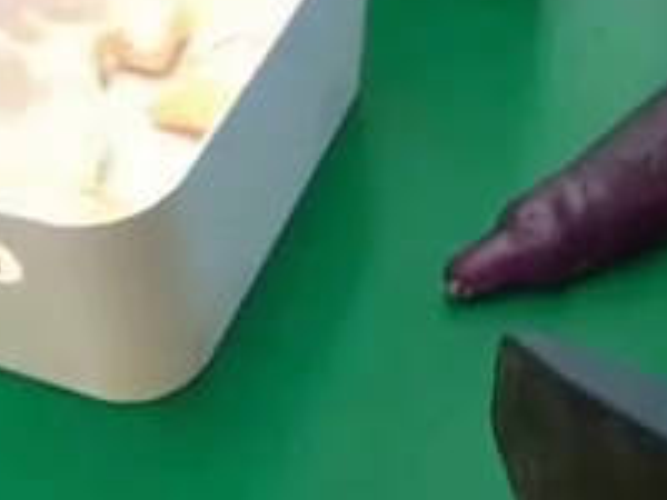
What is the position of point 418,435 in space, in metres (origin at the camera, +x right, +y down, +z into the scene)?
(0.022, 0.051, 0.311)

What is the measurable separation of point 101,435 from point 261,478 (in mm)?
49

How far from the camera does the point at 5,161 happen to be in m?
0.38

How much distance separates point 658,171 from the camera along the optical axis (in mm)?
340

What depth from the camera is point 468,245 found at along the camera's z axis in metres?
0.36

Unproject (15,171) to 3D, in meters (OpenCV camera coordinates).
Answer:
(-0.115, -0.028, 0.379)

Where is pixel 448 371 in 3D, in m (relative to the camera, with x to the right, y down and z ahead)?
(0.031, 0.035, 0.326)

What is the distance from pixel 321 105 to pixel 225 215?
8.2 cm

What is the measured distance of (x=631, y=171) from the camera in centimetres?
34.1

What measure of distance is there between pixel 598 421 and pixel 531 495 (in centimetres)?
1.5

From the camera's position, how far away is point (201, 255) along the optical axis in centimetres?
29.5

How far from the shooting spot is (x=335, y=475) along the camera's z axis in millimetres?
303

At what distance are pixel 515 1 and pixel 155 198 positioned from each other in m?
0.24

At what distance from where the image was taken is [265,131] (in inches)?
12.55

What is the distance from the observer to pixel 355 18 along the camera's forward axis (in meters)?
0.38

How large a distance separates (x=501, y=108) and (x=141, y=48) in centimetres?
13.9

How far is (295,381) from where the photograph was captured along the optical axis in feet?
1.06
